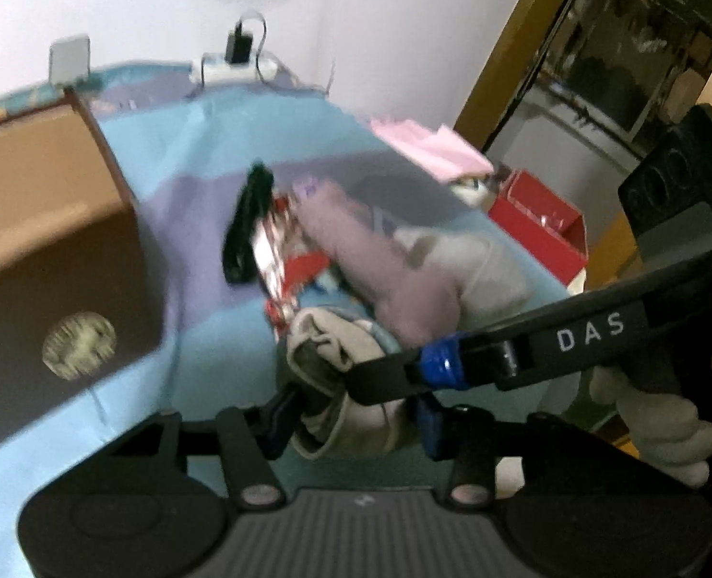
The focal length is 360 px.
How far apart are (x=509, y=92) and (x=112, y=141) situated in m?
1.66

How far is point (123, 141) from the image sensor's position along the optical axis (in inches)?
13.60

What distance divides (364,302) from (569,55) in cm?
251.1

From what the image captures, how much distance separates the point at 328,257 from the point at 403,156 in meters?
0.35

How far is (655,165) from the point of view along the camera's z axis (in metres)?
0.12

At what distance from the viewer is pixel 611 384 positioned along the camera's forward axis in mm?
118

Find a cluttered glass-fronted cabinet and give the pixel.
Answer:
(644, 62)

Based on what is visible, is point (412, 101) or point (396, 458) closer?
point (396, 458)

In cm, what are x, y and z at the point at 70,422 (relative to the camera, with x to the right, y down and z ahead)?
(-16.4, 7.4, 14.4)

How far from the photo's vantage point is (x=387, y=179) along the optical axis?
45.3 centimetres

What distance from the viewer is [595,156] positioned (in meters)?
1.94

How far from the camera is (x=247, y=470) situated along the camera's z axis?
0.217 feet

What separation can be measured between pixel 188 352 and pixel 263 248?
0.271 feet

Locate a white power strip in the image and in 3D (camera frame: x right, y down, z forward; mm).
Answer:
[234,69], at (-231, -414, 553)

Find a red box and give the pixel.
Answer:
[543, 220]

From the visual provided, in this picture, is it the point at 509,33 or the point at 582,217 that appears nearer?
the point at 582,217

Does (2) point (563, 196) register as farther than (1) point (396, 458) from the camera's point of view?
Yes

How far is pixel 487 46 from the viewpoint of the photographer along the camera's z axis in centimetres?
111.4

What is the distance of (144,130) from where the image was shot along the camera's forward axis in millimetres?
372

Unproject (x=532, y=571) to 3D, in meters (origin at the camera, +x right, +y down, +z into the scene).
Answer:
(0.025, 0.041, 0.035)
